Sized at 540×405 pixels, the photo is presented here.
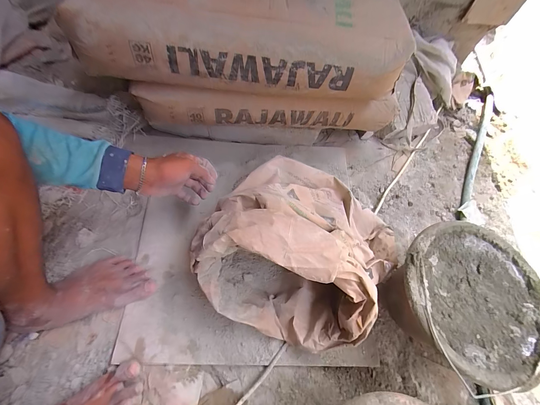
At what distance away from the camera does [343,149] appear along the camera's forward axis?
0.695 m

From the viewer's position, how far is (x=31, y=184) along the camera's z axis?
294 millimetres

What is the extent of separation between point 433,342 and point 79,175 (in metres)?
0.583

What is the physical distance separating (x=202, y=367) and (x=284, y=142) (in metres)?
0.530

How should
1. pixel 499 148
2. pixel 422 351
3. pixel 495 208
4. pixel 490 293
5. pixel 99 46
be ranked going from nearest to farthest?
1. pixel 99 46
2. pixel 490 293
3. pixel 422 351
4. pixel 495 208
5. pixel 499 148

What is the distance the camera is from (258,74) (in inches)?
17.41

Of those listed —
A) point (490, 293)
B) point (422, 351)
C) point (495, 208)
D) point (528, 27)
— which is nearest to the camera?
point (490, 293)

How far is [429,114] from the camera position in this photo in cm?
70.5

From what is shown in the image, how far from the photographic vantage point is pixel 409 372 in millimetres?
499

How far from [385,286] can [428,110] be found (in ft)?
1.654

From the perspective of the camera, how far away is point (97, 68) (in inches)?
17.25

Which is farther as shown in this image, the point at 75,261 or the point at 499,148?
the point at 499,148

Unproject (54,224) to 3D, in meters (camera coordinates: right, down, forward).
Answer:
(-0.481, 0.049, 0.577)

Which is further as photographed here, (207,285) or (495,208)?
(495,208)

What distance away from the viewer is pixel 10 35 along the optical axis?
649 mm

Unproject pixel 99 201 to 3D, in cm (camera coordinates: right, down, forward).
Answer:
(-39.3, -0.2, 59.8)

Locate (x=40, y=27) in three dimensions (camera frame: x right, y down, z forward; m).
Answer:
(-0.614, -0.468, 0.690)

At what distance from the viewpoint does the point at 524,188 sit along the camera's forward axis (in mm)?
775

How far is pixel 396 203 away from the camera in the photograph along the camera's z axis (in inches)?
26.56

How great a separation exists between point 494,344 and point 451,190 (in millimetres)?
431

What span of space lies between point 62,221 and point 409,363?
0.799m

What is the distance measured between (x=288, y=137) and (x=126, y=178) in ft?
1.276

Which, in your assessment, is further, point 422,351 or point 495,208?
point 495,208
